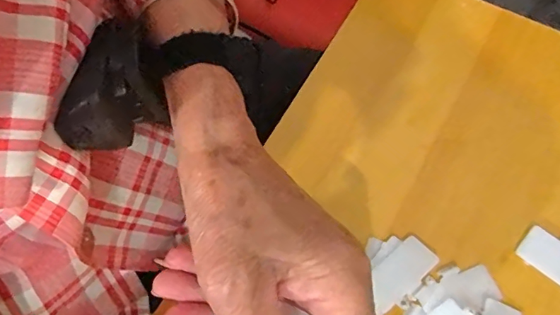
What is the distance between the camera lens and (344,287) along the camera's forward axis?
0.176m

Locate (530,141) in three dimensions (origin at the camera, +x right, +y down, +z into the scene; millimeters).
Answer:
(171, -11, 335)

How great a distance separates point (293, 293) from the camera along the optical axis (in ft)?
0.598

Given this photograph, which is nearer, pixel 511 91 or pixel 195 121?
pixel 195 121

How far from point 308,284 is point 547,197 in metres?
0.216

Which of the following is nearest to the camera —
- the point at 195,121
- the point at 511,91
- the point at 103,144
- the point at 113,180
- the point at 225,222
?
the point at 225,222

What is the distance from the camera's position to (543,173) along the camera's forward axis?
1.066ft

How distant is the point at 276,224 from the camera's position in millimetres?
178

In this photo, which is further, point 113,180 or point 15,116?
point 113,180

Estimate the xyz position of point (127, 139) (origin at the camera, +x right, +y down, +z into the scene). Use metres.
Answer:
(-0.073, -0.008, 0.224)

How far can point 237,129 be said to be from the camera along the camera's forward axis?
0.201m

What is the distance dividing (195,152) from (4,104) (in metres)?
0.074

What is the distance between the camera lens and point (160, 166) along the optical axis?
0.930 feet

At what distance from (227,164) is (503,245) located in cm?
20.5

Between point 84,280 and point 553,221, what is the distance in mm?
286

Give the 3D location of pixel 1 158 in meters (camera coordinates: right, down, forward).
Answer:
(-0.105, 0.000, 0.176)

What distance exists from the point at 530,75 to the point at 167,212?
276 mm

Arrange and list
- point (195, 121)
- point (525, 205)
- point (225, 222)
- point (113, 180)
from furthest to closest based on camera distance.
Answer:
point (525, 205), point (113, 180), point (195, 121), point (225, 222)

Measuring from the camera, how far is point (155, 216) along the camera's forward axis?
0.293m

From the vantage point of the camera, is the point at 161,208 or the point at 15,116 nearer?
the point at 15,116

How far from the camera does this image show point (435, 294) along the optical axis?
28.9 cm

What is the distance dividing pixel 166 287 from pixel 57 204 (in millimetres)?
61

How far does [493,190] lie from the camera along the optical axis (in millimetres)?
321
